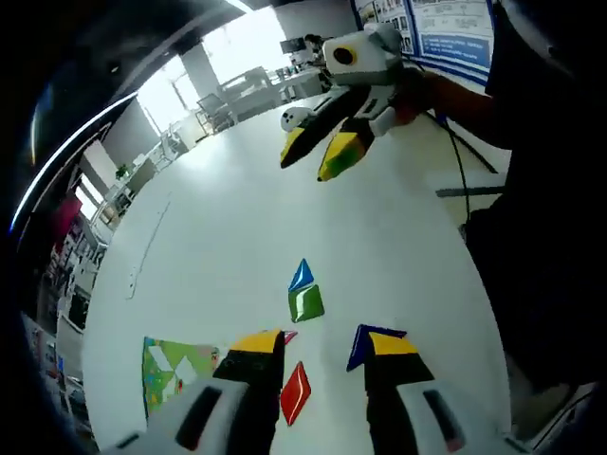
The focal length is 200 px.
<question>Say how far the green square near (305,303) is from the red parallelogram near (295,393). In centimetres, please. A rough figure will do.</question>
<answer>Approximately 9 cm.</answer>
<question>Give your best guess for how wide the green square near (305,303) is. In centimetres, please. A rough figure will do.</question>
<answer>Approximately 3 cm.</answer>
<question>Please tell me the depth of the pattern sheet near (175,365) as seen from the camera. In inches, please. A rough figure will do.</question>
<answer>Approximately 6 in.</answer>
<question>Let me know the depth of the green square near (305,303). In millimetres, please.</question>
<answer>Approximately 190 mm.</answer>
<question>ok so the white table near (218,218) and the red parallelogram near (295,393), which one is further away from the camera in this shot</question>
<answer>The white table.</answer>
